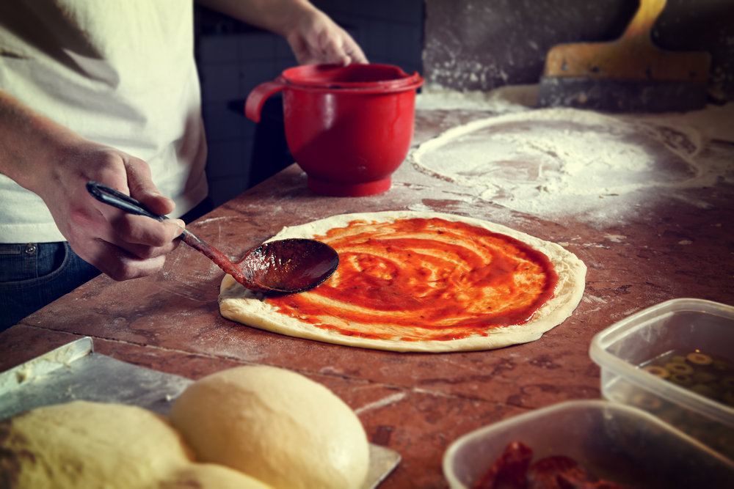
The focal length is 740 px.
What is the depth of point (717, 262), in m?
0.681
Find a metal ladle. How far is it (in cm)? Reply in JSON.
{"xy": [258, 261], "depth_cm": 65.4}
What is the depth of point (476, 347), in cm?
55.6
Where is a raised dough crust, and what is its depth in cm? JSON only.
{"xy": [500, 336], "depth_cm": 56.5}
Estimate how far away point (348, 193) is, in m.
0.842
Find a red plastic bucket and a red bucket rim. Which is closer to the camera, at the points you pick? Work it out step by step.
Red plastic bucket: at (345, 123), depth ≈ 77.3 cm
Red bucket rim: at (351, 77), depth ≈ 88.6 cm
Depths: 77.3 < 88.6
Closer to the camera: red plastic bucket
